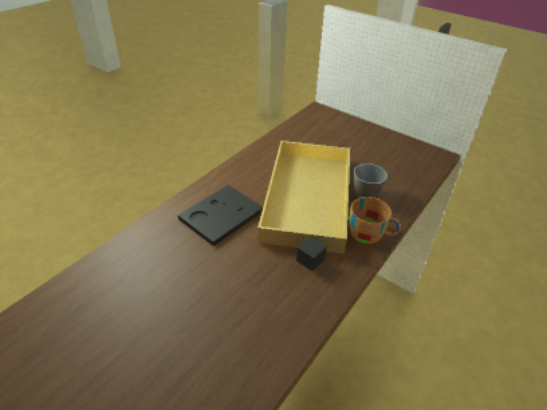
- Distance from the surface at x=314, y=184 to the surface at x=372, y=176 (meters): 0.162
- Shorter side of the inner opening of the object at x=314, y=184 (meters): 0.198
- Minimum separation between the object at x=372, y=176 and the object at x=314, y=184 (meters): 0.013
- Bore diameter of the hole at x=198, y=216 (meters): 0.045
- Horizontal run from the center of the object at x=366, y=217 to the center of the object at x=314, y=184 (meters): 0.191
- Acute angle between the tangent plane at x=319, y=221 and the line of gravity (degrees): 90
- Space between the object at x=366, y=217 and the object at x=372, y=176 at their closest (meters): 0.055
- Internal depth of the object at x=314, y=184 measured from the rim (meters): 0.046
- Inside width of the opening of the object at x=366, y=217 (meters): 0.093
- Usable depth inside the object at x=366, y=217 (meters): 0.071
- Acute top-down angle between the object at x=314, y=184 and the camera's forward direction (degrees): 8
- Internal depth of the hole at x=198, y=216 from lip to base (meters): 0.007
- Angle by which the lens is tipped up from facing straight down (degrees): 49
